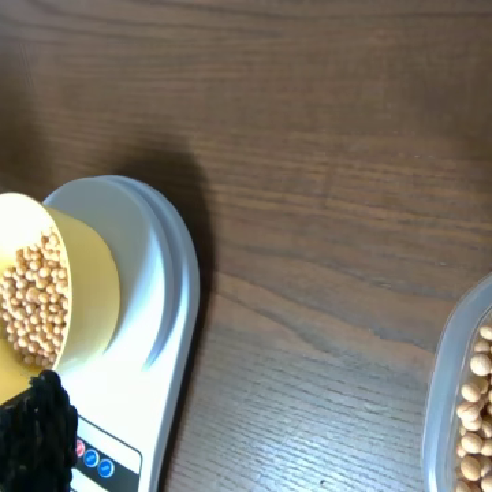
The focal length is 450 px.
left or right to line up w/ the pale yellow bowl at (x=3, y=226)? Answer in a sentence.
With the gripper as reference, the pale yellow bowl at (x=3, y=226) sits to the left.
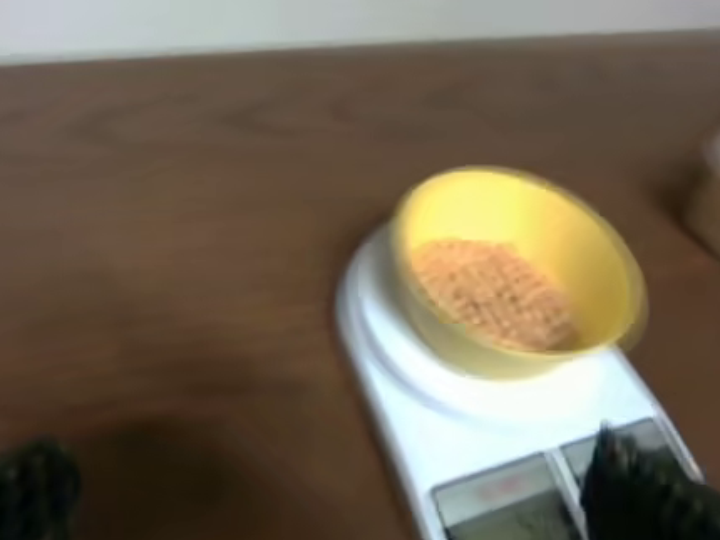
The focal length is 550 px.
left or right to line up w/ the white scale at (x=489, y=443)? Answer in a sentence.
With the gripper as reference, the white scale at (x=489, y=443) sits to the right.
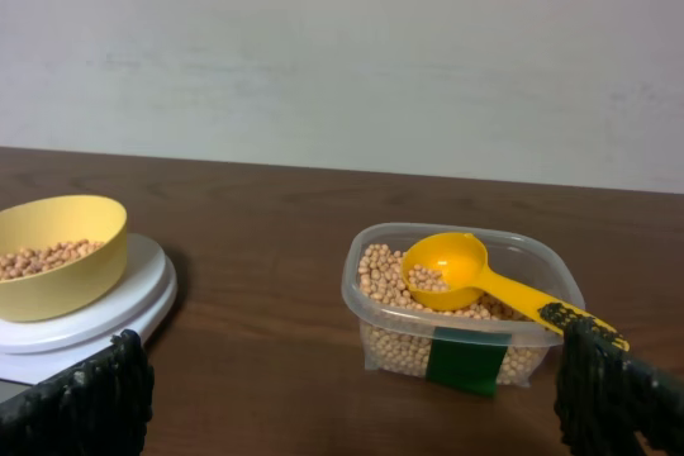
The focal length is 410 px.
left or right to line up w/ the scale at (x=4, y=355)? Answer in a sentence.
With the gripper as reference, the scale at (x=4, y=355) sits to the left.
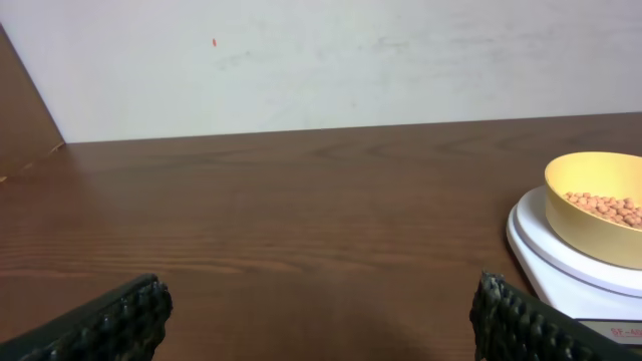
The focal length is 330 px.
left or right to line up w/ the yellow bowl at (x=600, y=173)? Answer in a sentence.
With the gripper as reference, the yellow bowl at (x=600, y=173) sits to the right.
